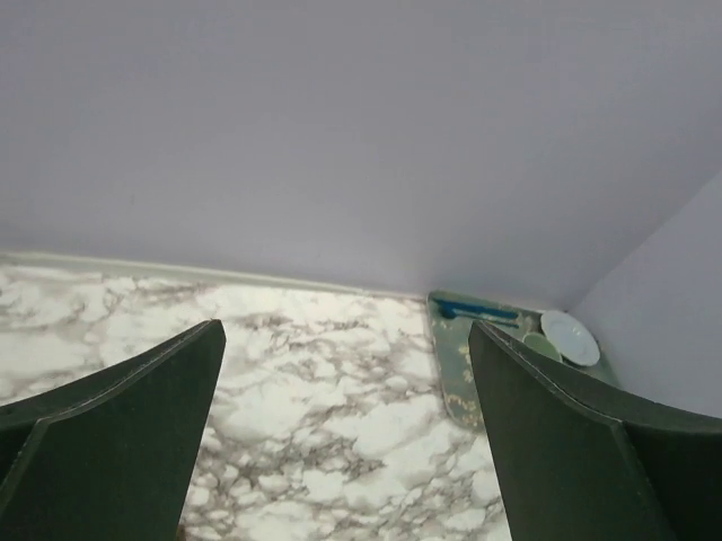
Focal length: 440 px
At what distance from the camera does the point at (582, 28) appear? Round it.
58 cm
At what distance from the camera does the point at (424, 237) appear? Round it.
81 cm
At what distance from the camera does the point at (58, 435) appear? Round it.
7 cm
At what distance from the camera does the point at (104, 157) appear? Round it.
59 cm
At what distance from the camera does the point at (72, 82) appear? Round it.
52 cm
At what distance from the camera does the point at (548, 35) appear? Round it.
58 cm
